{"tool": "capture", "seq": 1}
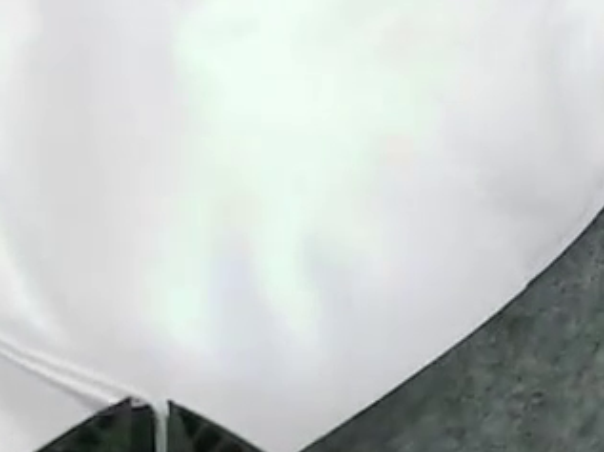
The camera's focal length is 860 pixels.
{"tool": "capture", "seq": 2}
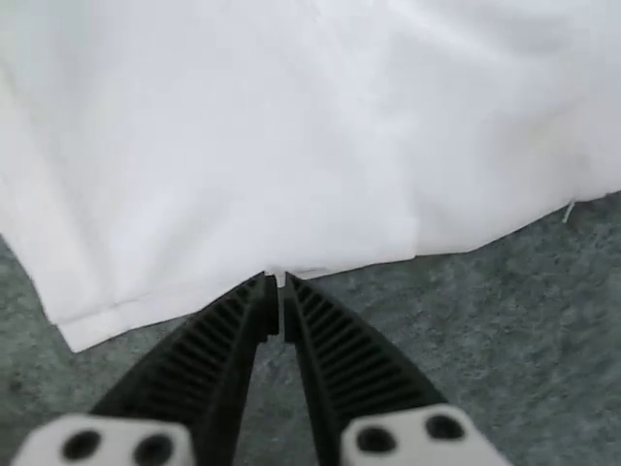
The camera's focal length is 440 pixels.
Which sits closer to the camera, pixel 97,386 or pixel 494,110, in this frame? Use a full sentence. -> Looking at pixel 97,386 and pixel 494,110, the camera sits closer to pixel 494,110.
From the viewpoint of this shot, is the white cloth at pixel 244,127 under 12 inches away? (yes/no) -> yes
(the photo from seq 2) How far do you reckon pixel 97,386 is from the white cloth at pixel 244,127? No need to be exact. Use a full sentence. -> Going straight from pixel 97,386 to the white cloth at pixel 244,127 covers 4 inches.
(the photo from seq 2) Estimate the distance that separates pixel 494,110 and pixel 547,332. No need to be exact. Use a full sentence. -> From pixel 494,110 to pixel 547,332 it is 3 inches.
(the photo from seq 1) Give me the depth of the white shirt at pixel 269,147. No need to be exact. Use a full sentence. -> The camera depth at the white shirt at pixel 269,147 is 7 inches.
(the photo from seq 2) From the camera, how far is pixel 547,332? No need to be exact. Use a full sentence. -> In camera coordinates, pixel 547,332 has a depth of 6 inches.
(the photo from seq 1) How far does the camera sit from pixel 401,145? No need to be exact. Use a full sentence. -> The depth of pixel 401,145 is 8 inches.
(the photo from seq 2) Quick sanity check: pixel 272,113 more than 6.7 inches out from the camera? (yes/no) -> no
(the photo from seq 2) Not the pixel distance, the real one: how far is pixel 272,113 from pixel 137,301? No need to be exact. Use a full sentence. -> The distance of pixel 272,113 from pixel 137,301 is about 3 inches.
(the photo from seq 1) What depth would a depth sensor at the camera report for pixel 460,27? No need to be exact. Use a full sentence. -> From where the picture was taken, pixel 460,27 is about 8 inches away.
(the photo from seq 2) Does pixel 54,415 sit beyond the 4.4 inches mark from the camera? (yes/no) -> yes
